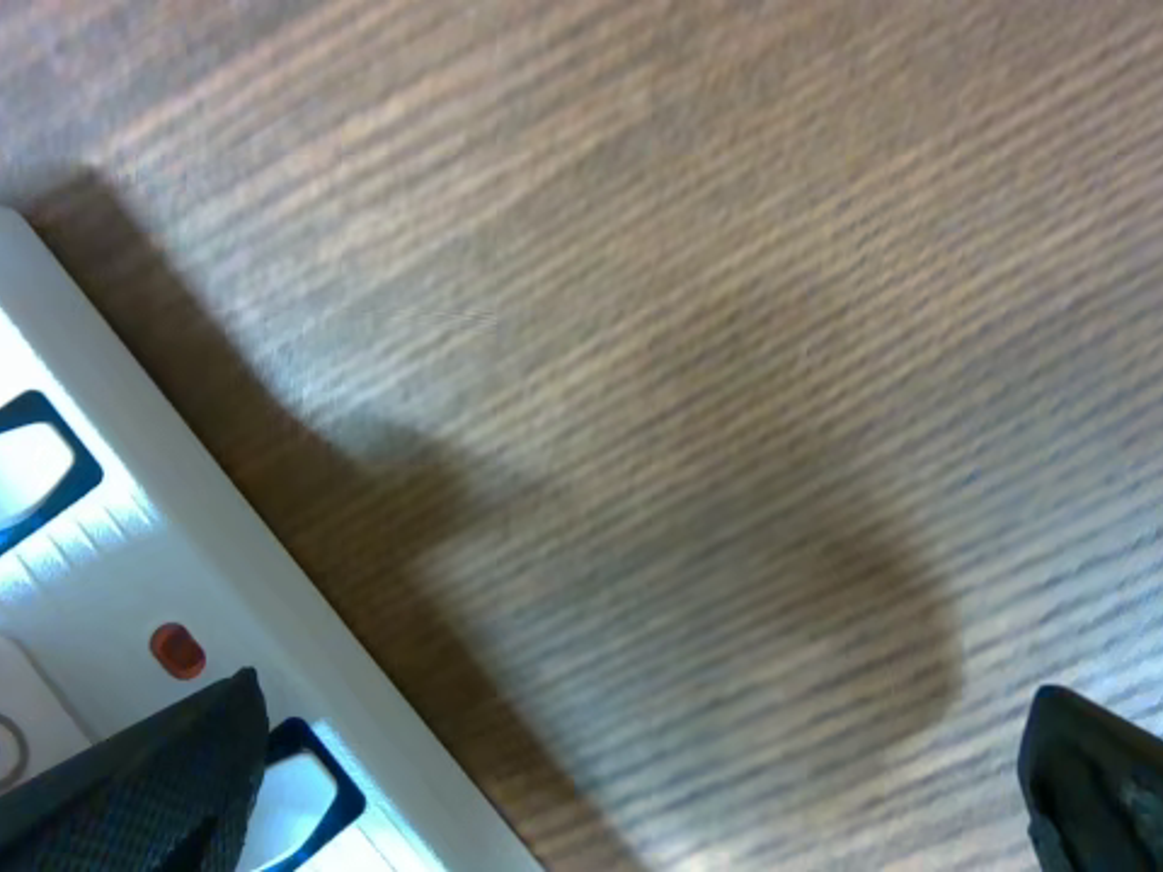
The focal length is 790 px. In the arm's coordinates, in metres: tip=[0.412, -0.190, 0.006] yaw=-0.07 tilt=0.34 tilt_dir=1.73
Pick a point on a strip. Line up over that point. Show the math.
Strip: pixel (23, 558)
Where the gripper would land: (654, 666)
Offset right in the picture ≈ -0.080 m
Offset up in the picture ≈ 0.017 m
Picture right, in the arm's axes = (cos(yaw), sin(yaw)) = (cos(-0.07), sin(-0.07)) = (0.998, -0.070)
Picture up, in the arm's axes = (-sin(yaw), cos(yaw)) = (0.070, 0.998)
Move = offset right × picture right + offset up × picture up = -0.080 × (0.998, -0.070) + 0.017 × (0.070, 0.998) = (-0.079, 0.023) m
Target = tip + move = (0.412, -0.190) + (-0.079, 0.023) = (0.333, -0.167) m
Distance to move = √((-0.079)² + 0.023²) = 0.082 m
Lined up before the move (within 0.02 m)? 0.082 ≥ 0.02, so no
